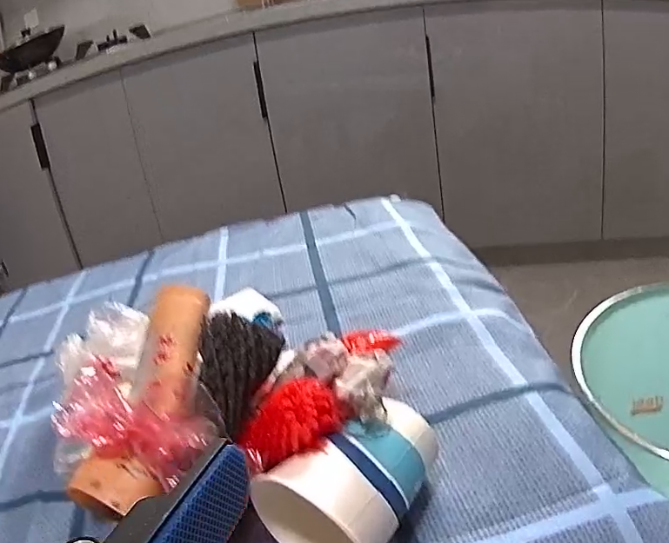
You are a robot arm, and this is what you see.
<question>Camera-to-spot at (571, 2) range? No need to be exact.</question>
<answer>The depth is 1.0 m.</answer>
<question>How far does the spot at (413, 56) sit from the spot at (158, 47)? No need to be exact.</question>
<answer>Straight line: 0.7 m.</answer>
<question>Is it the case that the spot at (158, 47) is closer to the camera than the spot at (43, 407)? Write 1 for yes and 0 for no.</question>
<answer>0</answer>
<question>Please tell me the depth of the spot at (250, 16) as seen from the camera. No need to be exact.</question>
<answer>Around 1.2 m.</answer>
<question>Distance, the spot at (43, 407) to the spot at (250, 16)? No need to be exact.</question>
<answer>I'd say 1.1 m.</answer>
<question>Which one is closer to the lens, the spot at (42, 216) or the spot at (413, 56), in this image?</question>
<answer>The spot at (413, 56), it seems.</answer>
